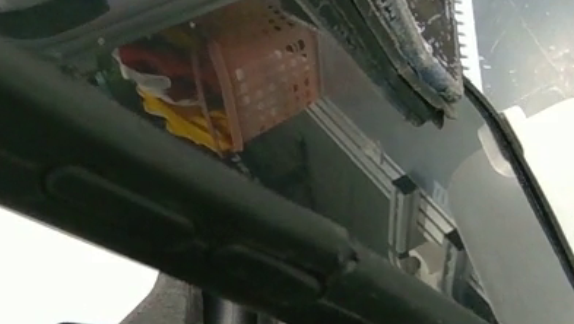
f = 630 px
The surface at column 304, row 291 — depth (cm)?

About 7.1 centimeters

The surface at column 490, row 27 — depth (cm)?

About 56.1 centimeters

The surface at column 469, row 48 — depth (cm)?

About 55.0 centimeters

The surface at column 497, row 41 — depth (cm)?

About 55.6 centimeters

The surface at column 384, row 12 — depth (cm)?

About 10.3 centimeters

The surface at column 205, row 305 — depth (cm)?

About 10.3 centimeters

